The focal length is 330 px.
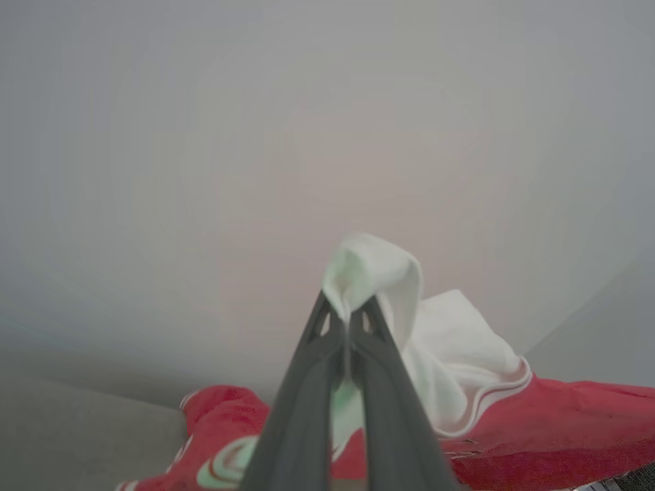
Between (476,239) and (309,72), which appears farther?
(476,239)

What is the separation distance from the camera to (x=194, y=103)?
0.32m

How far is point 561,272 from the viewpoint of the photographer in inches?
19.14

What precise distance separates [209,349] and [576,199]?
548mm

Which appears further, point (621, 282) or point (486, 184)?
point (621, 282)

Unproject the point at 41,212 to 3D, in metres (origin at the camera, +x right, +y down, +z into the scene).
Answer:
(-0.296, -0.034, 0.356)

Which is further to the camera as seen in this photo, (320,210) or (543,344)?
(543,344)

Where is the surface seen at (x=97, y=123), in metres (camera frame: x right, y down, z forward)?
(-0.214, -0.114, 0.323)

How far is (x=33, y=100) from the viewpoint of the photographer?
1.006 ft

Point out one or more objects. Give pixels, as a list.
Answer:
- garment [561,423]

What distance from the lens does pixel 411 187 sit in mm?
388

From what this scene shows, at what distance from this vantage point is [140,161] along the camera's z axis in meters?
0.34

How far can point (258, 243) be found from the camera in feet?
1.33

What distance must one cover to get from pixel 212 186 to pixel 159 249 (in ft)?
0.34

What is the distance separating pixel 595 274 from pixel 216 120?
1.935 feet

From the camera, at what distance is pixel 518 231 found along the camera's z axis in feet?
1.43

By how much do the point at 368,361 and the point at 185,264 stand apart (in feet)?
1.24

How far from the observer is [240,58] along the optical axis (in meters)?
0.31
